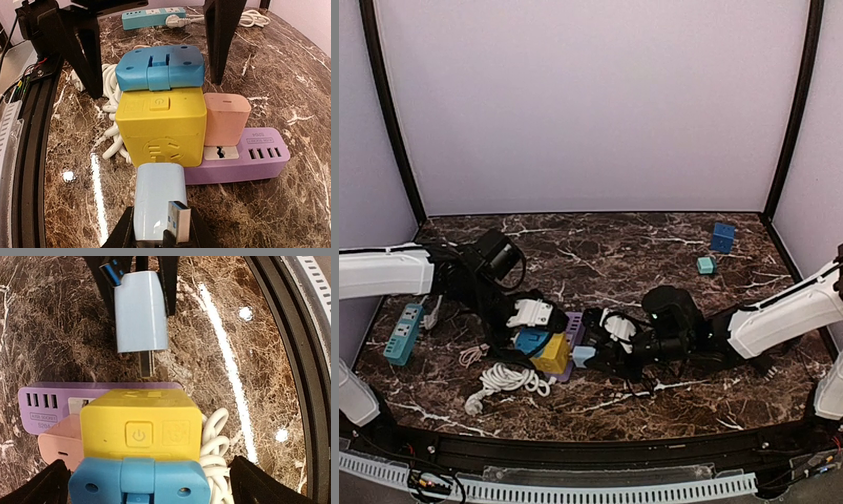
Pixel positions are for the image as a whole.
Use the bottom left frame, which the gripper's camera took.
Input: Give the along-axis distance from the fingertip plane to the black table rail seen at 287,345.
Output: 0.107 m
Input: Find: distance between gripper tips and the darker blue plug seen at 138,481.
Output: 0.023 m
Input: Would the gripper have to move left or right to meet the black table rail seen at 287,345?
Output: right
